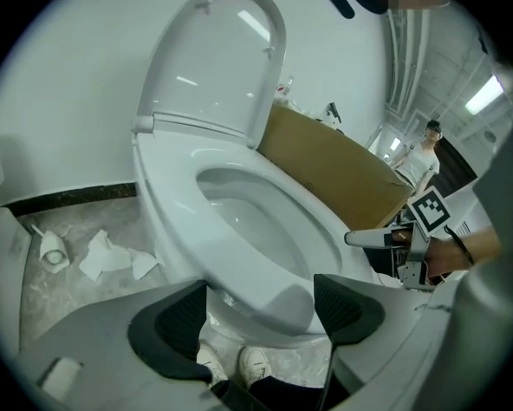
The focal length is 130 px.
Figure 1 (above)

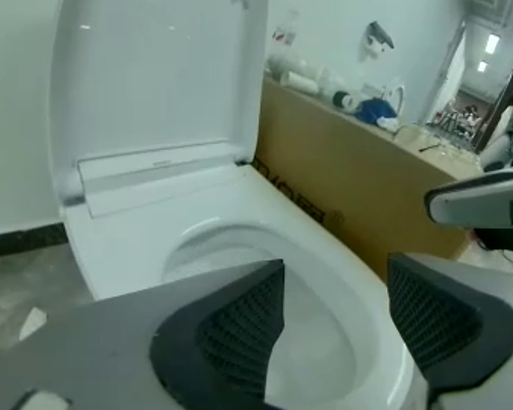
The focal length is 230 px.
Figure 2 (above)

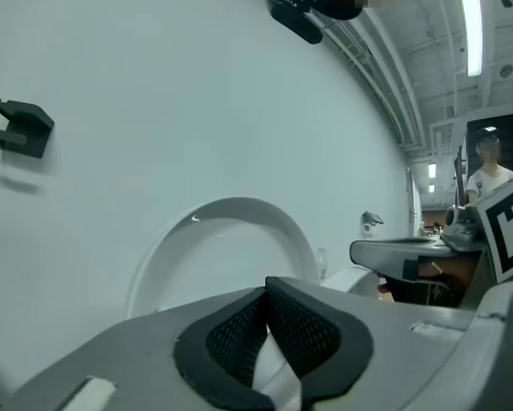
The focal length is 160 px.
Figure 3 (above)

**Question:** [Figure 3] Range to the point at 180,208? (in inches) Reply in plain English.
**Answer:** Roughly 15.7 inches from the viewpoint.

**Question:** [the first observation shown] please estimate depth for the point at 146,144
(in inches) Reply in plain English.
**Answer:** Maybe 7.1 inches.

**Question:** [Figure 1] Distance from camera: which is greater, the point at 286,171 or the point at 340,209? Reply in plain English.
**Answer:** It's the point at 286,171.

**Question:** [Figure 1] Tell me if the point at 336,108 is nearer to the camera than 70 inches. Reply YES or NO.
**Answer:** YES.

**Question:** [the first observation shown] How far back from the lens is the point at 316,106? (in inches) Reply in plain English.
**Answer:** The depth is 35.7 inches.

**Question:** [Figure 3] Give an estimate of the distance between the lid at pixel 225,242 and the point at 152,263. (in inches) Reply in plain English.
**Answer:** About 4.4 inches.

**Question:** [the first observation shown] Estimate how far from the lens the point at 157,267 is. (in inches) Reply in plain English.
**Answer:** 15.3 inches, roughly.

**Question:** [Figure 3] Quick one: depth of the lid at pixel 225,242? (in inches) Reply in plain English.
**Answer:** Somewhere near 9.9 inches.

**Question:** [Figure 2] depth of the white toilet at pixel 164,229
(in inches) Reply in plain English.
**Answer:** Somewhere near 14.4 inches.

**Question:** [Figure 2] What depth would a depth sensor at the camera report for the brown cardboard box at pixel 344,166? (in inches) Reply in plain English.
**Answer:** Maybe 16.0 inches.

